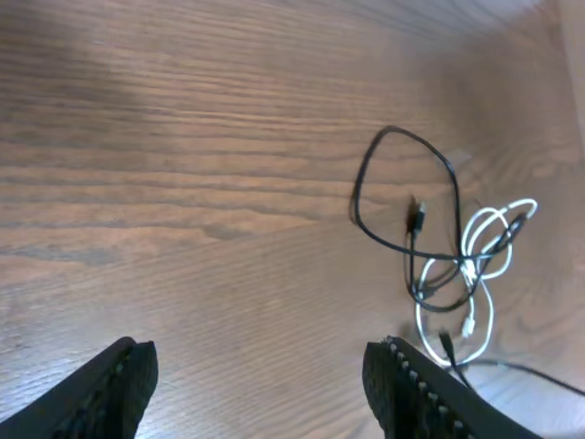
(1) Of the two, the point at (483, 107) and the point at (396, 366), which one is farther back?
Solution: the point at (483, 107)
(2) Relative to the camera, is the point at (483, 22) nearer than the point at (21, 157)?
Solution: no
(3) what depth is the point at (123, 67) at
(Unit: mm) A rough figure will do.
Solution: 244 mm
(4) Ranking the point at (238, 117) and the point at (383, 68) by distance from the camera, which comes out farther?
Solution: the point at (383, 68)
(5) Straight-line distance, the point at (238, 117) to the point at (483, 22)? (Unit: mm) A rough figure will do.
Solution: 476 mm
